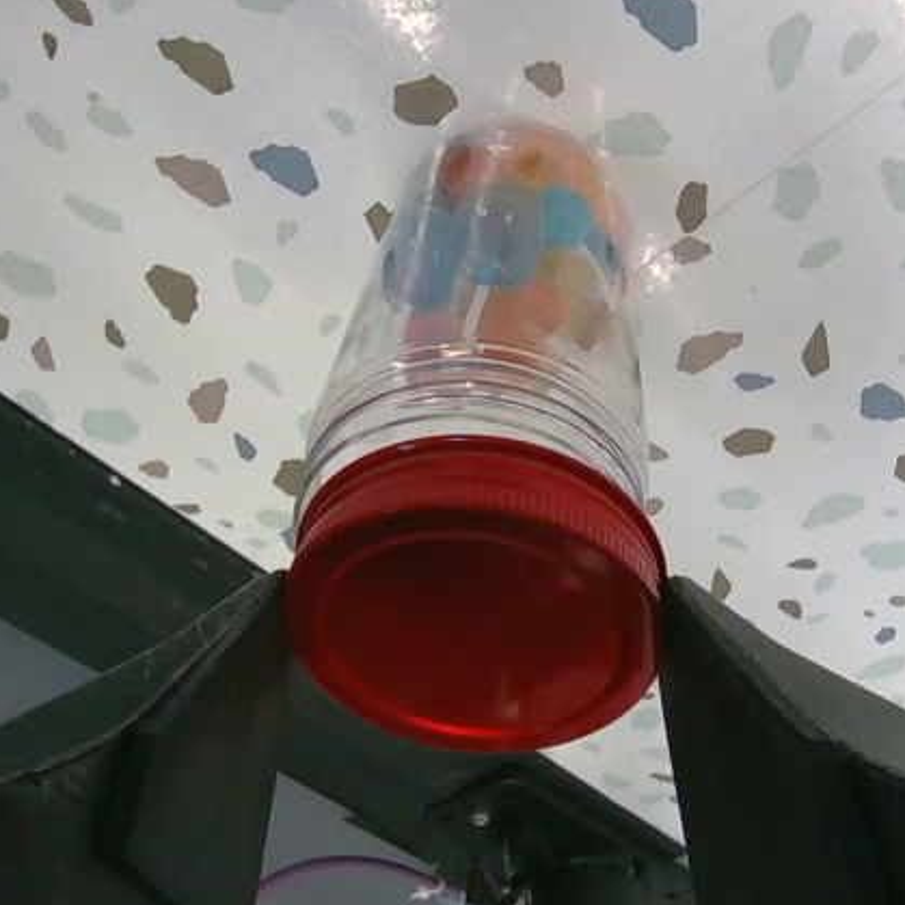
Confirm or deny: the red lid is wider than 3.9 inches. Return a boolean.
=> False
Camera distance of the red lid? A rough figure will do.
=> That's 6 inches.
